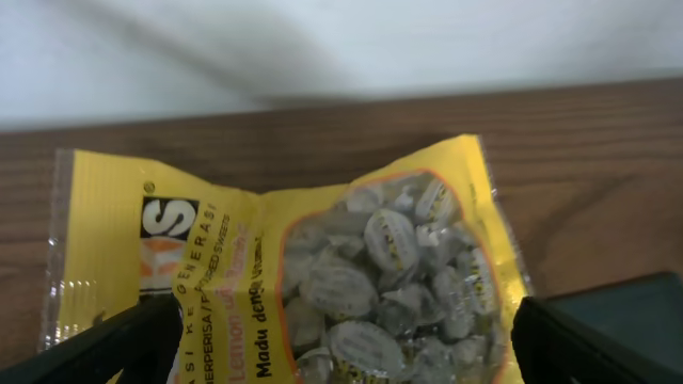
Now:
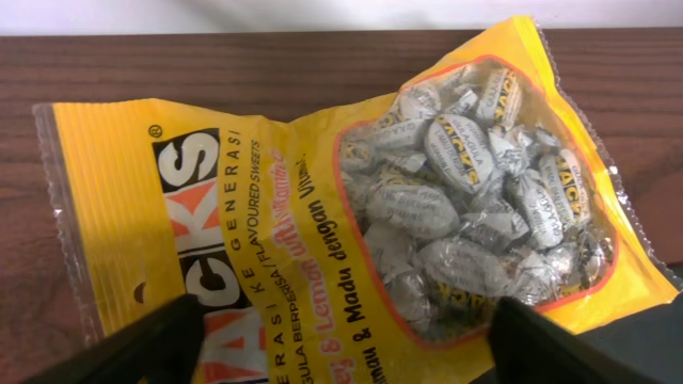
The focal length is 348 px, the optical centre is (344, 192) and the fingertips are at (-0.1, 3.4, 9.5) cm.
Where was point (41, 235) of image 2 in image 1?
[37, 306]
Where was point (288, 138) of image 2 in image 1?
[256, 212]
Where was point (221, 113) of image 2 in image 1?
[206, 184]
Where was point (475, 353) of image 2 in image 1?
out of view
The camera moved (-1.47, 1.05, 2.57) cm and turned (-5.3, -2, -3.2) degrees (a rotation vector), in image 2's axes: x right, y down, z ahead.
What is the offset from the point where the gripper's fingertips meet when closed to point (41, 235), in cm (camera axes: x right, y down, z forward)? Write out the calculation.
Same point in image 1: (37, 306)
Lens distortion: small
Corrected for the turn = (37, 306) rotated by (5.3, 2, 3.2) degrees = (60, 253)
Parallax in x = 60 - 41 = 19 px
Pixels from centre = 60 - 344 = -284 px
Depth = (focal length * move right - pixels from centre * move ahead) / parallax = (348 * (-1.47) - (-284) * 2.57) / 19 = (-511.56 - (-729.88)) / 19 = 218.32 / 19 = 11.5 cm
Right of the camera ~ -10.2 cm
Down from the camera ~ 1.4 cm
Offset = (right, down, depth) - fingertips = (-10.2, 1.4, 11.5) - (-0.1, 3.4, 9.5) = (-10.1, -2.0, 2.0) cm
Would the fingertips close on that exact spot? no
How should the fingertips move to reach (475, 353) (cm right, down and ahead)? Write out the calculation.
Same point in image 1: out of view, so can't triangulate
Depth ~ 9.2 cm
Right of the camera = (x - centre x) * depth / focal length = (475 - 344) * 9.2 / 348 = 3.5 cm
Down from the camera = (y - centre y) * depth / focal length = (353 - 192) * 9.2 / 348 = 4.3 cm
Offset = (right, down, depth) - fingertips = (3.5, 4.3, 9.2) - (-0.1, 3.4, 9.5) = (3.6, 0.9, -0.3) cm
Would the fingertips close on that exact spot? maybe
